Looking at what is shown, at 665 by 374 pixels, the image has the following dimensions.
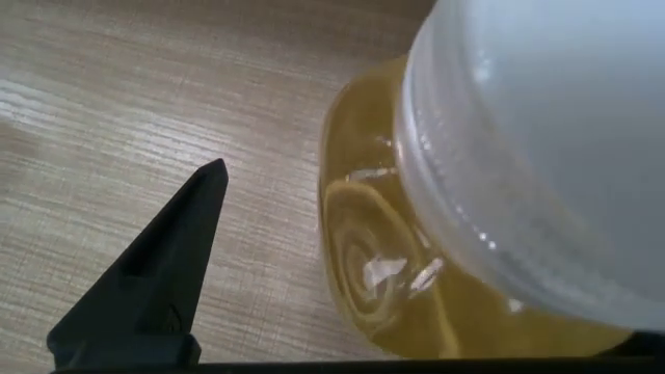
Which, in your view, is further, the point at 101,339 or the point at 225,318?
the point at 225,318

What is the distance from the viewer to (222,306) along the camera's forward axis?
0.187 meters

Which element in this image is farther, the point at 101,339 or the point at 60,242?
the point at 60,242

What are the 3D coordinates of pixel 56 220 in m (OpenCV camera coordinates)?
(-0.162, 0.019, 0.199)

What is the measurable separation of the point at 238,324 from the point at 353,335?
6.3 cm

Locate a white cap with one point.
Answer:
(540, 145)

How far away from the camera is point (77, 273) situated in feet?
0.627

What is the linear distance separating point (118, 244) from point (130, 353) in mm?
159

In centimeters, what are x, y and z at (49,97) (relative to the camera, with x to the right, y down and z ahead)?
(-18.4, -6.0, 22.0)

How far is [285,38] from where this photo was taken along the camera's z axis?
0.762ft

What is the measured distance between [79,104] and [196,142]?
8.4 centimetres

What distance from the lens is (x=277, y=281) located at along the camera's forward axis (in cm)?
19.1

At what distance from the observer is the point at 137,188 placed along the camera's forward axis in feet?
0.670

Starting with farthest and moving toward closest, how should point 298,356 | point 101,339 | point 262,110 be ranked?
point 262,110
point 298,356
point 101,339

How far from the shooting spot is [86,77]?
0.224 m

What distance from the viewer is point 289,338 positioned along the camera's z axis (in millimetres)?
183

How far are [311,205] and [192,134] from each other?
8.8 cm

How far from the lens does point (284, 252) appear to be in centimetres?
19.5
